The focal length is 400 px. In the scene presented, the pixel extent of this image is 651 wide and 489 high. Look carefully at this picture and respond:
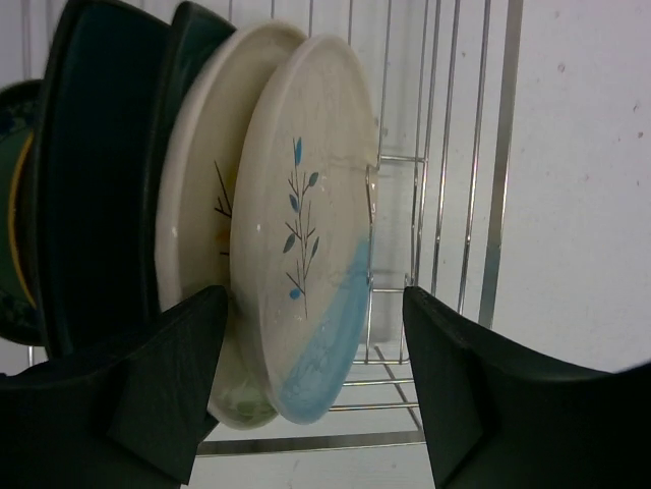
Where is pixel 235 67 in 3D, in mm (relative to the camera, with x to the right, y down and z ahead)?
(-36, -70, 152)

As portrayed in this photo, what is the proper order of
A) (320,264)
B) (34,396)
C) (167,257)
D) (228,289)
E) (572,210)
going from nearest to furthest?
(34,396) → (167,257) → (228,289) → (320,264) → (572,210)

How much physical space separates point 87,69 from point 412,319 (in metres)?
0.14

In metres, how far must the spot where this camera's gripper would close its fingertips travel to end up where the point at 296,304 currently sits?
0.04

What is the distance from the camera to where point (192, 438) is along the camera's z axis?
114 mm

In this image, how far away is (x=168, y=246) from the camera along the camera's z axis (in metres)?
0.13

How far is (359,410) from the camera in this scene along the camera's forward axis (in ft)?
1.20

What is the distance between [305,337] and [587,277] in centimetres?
32.6

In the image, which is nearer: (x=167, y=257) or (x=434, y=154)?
(x=167, y=257)

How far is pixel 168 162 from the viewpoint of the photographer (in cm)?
13.2

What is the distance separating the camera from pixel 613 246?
0.39 metres

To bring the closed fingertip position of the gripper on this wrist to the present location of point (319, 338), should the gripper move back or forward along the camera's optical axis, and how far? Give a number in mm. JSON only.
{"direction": "forward", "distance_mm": 69}

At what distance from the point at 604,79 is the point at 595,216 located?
127 millimetres

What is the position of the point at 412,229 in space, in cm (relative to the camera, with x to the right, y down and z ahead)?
(7.5, -1.8, 35.3)

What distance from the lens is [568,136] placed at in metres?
0.37

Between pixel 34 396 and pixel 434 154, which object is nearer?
pixel 34 396

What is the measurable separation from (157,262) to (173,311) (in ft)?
0.09

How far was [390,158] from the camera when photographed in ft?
1.11

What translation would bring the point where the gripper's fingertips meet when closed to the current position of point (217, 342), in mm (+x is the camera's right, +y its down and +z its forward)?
(-33, 16, -10)

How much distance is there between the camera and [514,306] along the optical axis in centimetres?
37.9

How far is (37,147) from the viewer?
126 mm

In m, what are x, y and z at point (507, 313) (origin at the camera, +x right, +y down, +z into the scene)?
(0.171, 0.060, 0.378)

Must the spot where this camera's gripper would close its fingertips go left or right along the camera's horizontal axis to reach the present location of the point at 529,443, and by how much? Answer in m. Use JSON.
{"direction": "right", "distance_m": 0.036}

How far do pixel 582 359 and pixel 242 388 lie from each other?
0.38m

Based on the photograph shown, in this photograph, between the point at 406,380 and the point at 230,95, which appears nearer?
the point at 230,95

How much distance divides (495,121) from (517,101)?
27mm

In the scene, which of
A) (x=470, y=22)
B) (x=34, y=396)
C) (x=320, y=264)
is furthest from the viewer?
(x=470, y=22)
